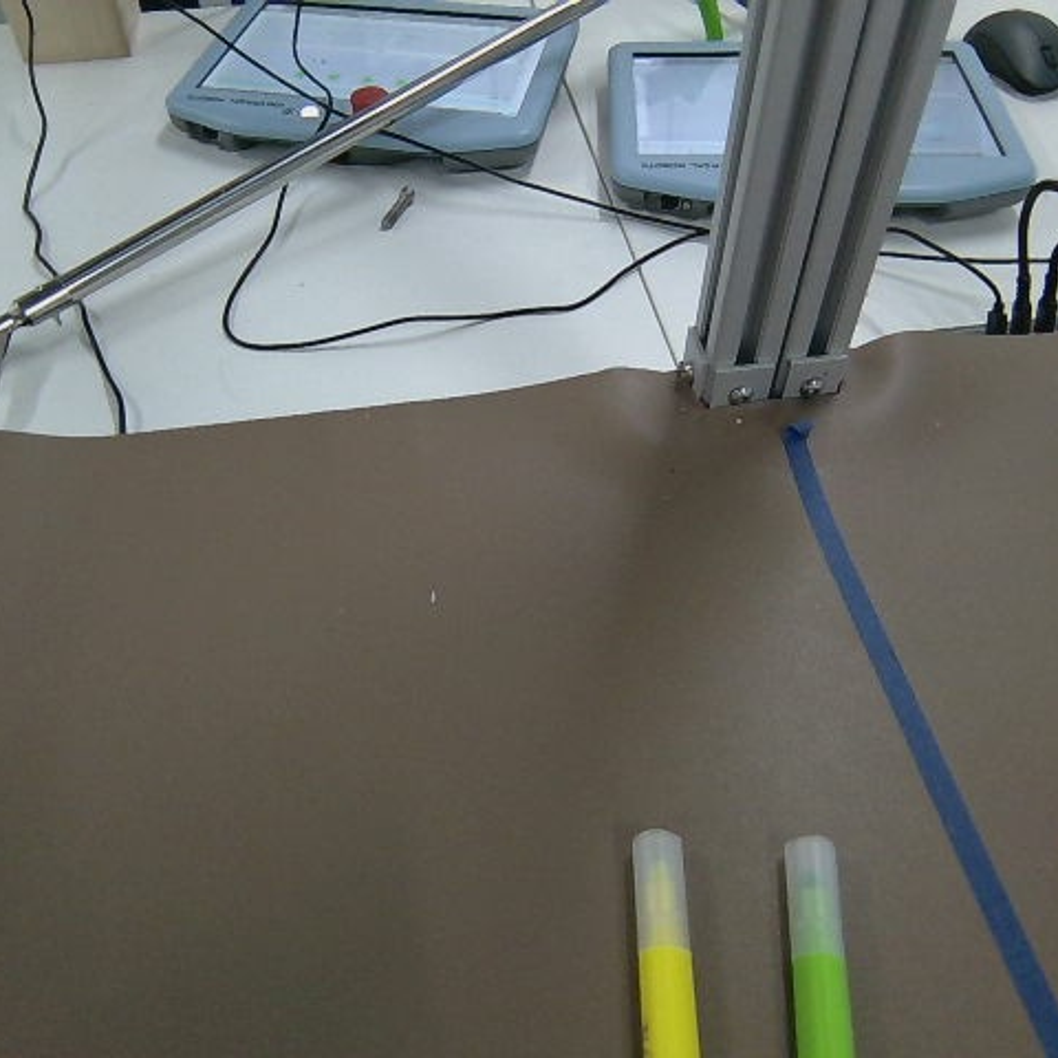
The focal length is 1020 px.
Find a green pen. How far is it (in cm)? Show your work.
Position in the image: (812, 871)
Opposite edges: (789, 949), (842, 945)
Size in the image = sqrt((842 - 789)^2 + (949 - 945)^2) = 53 px
Actual size: about 1.5 cm
Distance = focal length * actual size / size in the image = 1020 * 1.5 / 53 = 28.9 cm
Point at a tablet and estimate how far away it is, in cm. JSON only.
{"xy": [671, 89], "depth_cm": 79.6}
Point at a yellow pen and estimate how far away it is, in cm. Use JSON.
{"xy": [660, 891], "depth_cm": 31.5}
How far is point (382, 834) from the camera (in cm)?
33.3
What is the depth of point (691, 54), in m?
0.834
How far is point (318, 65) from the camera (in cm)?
82.3
